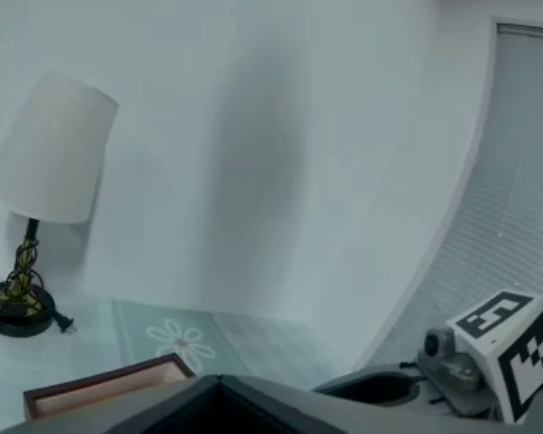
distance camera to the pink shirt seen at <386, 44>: pink shirt not visible
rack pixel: not in view
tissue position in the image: no tissue in view
the box seen at <110, 384> depth: 17.6 centimetres
